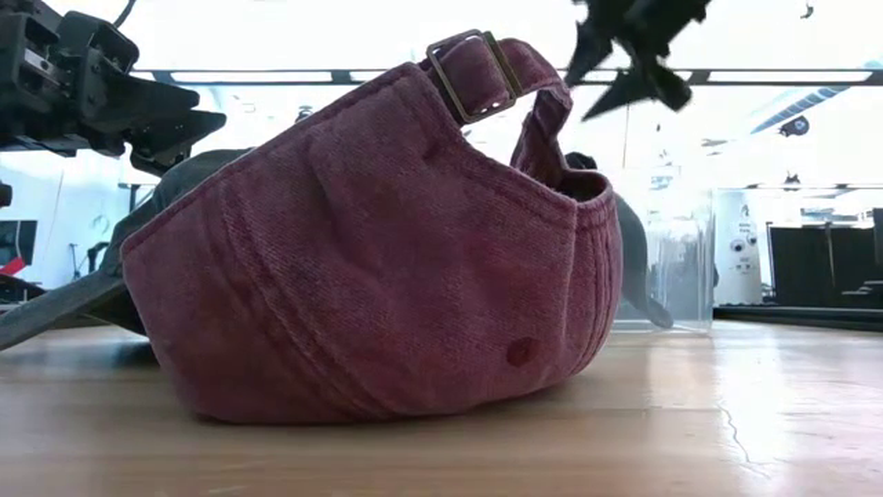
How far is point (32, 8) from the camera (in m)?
0.390
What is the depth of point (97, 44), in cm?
37.9
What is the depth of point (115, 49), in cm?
39.5
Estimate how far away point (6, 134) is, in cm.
37.0
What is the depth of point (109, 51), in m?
0.391
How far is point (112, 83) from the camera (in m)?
0.350
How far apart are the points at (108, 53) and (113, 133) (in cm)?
7.1
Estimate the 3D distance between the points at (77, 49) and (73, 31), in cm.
1.7
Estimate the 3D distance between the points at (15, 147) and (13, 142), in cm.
0.9
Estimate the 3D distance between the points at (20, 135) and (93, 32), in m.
0.102
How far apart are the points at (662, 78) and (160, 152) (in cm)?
50.5
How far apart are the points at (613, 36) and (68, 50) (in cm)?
47.1
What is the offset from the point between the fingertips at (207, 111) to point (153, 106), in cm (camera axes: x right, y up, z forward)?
-2.7, -0.6, -2.9
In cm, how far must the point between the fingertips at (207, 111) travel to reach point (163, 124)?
6.0
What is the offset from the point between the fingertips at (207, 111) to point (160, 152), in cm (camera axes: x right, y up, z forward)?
-5.4, -3.0, 2.3
